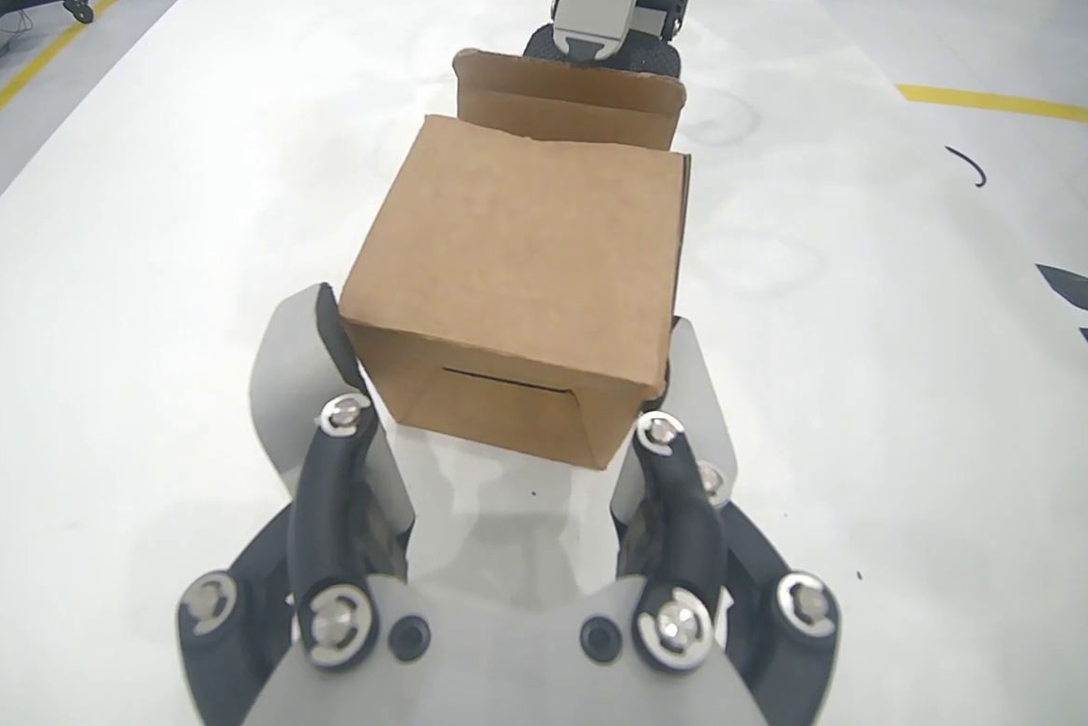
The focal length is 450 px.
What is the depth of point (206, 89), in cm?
29.5
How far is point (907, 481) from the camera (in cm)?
16.5
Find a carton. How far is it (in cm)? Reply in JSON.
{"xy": [520, 242], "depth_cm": 11.5}
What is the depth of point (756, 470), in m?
0.17
